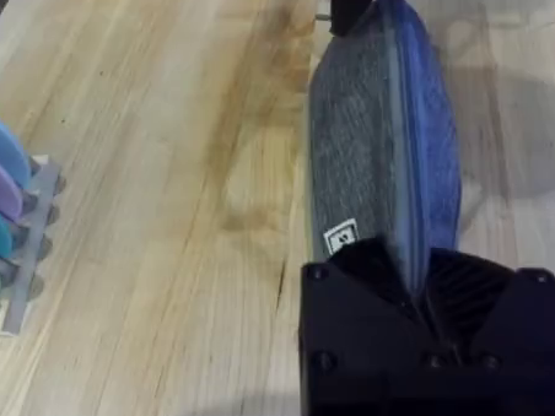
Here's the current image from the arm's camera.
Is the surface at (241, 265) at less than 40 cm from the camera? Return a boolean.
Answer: true
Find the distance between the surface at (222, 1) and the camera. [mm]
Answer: about 412 mm
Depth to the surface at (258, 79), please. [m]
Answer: about 0.356 m
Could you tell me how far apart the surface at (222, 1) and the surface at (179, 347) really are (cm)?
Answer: about 30.9 cm
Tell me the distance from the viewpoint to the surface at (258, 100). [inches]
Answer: about 13.6 in
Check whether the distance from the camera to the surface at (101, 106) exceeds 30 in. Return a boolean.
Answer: false
